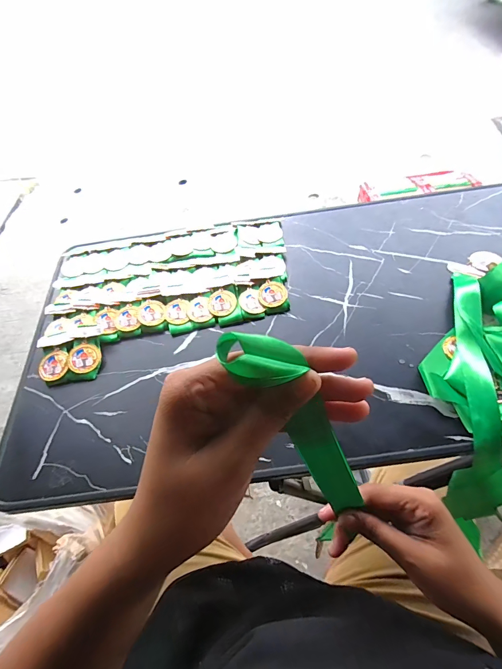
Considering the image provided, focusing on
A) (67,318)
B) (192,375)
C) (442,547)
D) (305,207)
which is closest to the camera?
(192,375)

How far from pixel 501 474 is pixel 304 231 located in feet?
1.258

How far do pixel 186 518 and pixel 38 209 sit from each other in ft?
7.573

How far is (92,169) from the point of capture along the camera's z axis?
212.7 centimetres

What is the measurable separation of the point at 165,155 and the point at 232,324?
204.4cm

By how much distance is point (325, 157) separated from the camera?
2.174 m

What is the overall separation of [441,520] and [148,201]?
2.034 meters

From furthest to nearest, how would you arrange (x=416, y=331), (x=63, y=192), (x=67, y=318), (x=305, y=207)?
(x=63, y=192)
(x=305, y=207)
(x=67, y=318)
(x=416, y=331)

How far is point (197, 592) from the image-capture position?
0.386 meters

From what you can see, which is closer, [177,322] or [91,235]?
[177,322]

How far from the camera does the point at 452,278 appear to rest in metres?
0.449

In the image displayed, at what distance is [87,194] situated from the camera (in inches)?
78.98

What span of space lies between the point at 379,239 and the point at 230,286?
0.232 m

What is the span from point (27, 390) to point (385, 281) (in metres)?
0.466

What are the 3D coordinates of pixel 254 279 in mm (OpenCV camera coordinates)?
(5, -73, 467)

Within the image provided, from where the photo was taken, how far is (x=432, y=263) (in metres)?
0.471

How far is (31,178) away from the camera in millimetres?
2155

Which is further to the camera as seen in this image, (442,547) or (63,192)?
(63,192)

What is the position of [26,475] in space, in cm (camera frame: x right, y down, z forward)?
(-23.2, 14.5, 35.9)

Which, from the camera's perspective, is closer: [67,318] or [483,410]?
[483,410]

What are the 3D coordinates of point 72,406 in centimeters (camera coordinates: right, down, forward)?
(-20.3, 8.2, 39.7)

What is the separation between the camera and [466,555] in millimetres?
251

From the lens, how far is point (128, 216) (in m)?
1.894
